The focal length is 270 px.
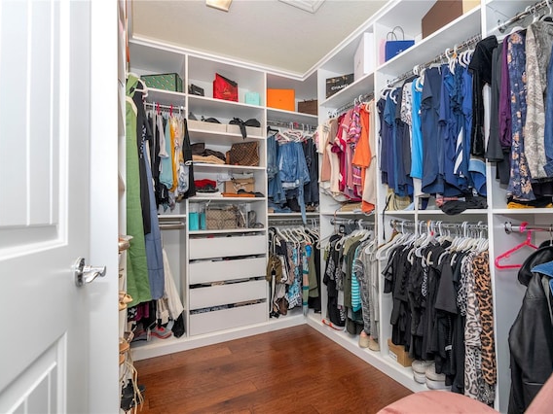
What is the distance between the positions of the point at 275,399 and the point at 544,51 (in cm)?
215

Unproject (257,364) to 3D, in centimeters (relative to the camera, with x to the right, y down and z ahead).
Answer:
(-14, 116, 194)

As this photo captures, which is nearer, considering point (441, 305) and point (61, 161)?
point (61, 161)

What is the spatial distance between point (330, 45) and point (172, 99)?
1.55 meters

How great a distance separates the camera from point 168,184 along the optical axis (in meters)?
2.03

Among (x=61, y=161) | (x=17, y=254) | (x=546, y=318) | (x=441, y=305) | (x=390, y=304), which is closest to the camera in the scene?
(x=17, y=254)

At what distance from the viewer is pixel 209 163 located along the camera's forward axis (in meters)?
2.39

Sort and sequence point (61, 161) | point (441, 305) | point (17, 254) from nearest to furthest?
point (17, 254), point (61, 161), point (441, 305)

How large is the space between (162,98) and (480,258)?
2570mm

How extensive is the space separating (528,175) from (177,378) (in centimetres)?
226

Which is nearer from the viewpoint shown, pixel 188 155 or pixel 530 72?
pixel 530 72

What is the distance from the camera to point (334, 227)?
8.72 ft

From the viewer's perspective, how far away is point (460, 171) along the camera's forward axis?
4.71 feet

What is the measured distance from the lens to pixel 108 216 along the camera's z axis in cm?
85

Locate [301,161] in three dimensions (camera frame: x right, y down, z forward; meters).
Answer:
(0.25, -0.46, 2.69)

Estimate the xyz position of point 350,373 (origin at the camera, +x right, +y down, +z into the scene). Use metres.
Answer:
(0.50, 1.15, 1.84)

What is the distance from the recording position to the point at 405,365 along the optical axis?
1771 millimetres

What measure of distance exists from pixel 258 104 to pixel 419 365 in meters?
2.48

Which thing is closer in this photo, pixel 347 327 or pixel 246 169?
pixel 347 327

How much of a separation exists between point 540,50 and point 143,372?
284cm

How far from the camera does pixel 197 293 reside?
7.37ft

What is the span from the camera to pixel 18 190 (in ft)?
1.31

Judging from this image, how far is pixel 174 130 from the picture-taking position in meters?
2.16
